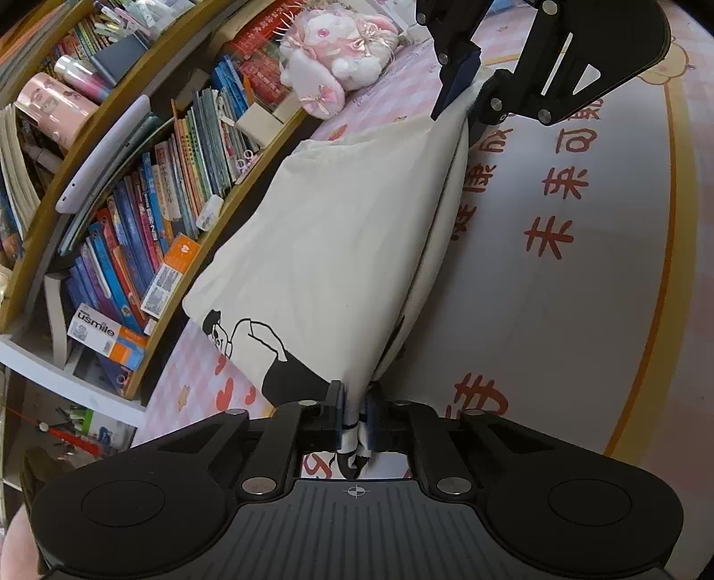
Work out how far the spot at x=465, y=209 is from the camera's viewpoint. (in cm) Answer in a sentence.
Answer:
Looking through the camera, the spot at x=465, y=209 is about 17.8 centimetres away.
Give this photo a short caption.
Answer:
Gripper holding white fabric
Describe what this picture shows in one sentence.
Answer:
A black gripper pinches a cream-colored piece of fabric with a black print over a pink checked surface, beside tilted-looking wooden shelves full of books, boxes and a plush toy.
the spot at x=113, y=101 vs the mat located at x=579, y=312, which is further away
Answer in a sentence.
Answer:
Ranking the spot at x=113, y=101 and the mat located at x=579, y=312 by depth, the farther comes out as the spot at x=113, y=101.
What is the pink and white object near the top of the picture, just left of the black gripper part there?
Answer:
A plush toy
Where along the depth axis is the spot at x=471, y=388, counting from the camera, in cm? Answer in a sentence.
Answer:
The depth of the spot at x=471, y=388 is 13.0 centimetres.
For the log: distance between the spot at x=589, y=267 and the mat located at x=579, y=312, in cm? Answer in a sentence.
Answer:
A string stretched from the spot at x=589, y=267 to the mat located at x=579, y=312 would measure 2.1 centimetres.
